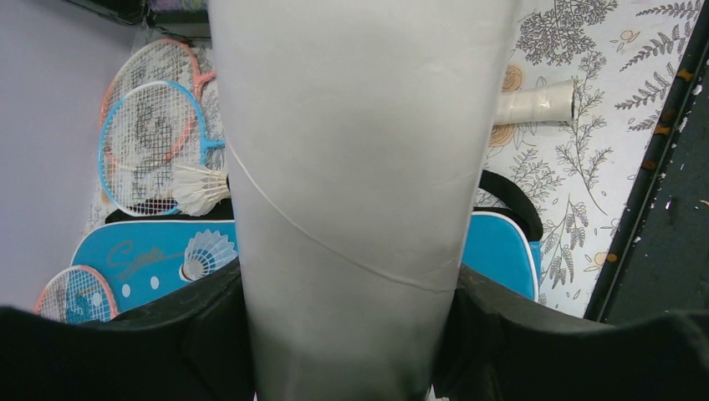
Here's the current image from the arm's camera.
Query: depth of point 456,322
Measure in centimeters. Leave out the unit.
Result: 9.5
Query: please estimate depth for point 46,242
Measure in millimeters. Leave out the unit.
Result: 589
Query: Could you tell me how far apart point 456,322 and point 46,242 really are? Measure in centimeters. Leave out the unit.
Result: 73.3
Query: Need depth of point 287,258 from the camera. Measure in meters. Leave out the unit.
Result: 0.071
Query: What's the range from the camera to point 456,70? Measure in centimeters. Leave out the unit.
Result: 5.6
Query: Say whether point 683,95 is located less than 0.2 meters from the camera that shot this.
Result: no
